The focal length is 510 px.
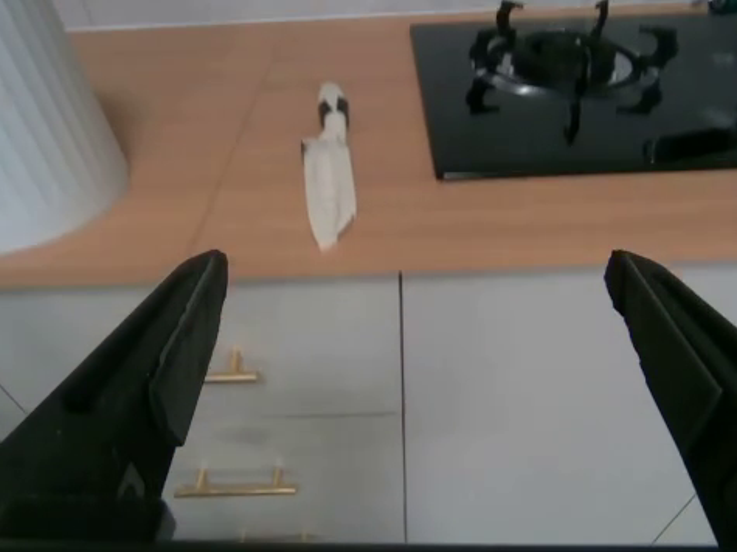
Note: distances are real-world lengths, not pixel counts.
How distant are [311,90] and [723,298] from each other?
47.0 centimetres

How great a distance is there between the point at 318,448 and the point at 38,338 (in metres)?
0.325

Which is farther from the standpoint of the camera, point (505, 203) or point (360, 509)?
point (360, 509)

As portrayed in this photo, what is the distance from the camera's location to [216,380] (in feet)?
1.532

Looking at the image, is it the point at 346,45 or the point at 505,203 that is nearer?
the point at 505,203

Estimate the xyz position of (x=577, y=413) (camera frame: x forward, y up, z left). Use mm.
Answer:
(558, -154, -235)

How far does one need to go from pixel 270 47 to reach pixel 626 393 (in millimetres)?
628

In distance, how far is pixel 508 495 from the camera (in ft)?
2.439

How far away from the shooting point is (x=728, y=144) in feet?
1.496

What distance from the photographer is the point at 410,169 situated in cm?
45.0

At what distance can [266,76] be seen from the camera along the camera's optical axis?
2.062ft

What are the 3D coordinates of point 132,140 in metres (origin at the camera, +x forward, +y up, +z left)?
(0.520, 0.139, 0.241)

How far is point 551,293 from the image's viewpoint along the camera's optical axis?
0.402m

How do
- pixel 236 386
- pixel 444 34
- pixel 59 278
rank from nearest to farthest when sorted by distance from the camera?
pixel 59 278, pixel 236 386, pixel 444 34

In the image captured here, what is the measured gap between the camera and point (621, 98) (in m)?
0.526

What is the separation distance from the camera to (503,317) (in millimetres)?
427

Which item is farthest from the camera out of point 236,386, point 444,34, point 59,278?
point 444,34

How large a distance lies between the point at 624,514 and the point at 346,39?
2.867 ft

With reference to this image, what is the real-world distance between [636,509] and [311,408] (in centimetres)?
60.9

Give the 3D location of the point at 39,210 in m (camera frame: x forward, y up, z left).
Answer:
(0.384, 0.050, 0.247)

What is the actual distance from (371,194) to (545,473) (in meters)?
0.492

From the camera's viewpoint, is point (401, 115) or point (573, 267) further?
point (401, 115)

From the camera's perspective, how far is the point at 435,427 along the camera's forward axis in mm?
583
